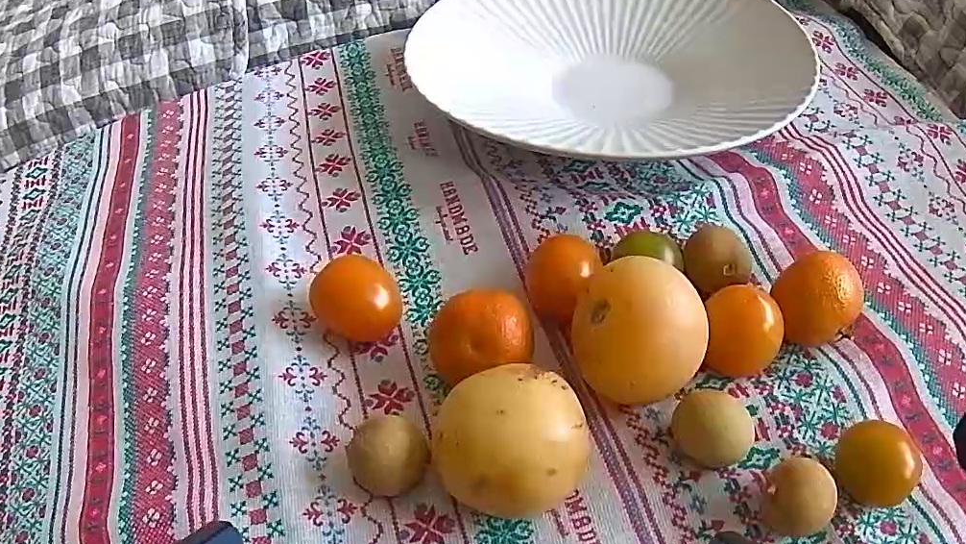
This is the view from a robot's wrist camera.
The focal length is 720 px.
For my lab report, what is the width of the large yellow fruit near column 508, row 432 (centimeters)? around 5.1 centimeters
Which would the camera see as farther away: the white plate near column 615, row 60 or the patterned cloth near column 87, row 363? the white plate
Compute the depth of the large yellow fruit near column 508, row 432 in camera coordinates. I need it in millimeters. around 222 millimeters
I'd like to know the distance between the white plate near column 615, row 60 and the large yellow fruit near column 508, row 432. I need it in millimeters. around 286 millimeters
